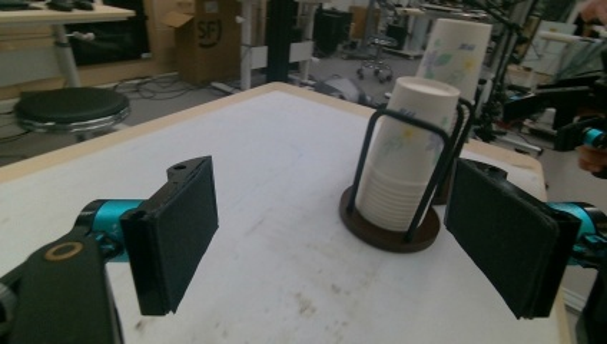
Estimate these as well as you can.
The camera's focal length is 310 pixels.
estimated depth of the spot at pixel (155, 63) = 2.539 meters.
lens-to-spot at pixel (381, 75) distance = 3.293 meters.
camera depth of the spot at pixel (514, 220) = 0.074 meters.
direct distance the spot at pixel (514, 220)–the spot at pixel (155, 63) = 2.915 meters.
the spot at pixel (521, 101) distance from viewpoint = 0.347 meters.
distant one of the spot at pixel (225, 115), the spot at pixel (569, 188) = The spot at pixel (569, 188).
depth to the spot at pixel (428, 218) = 0.333 meters.
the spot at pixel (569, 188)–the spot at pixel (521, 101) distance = 1.856 meters.
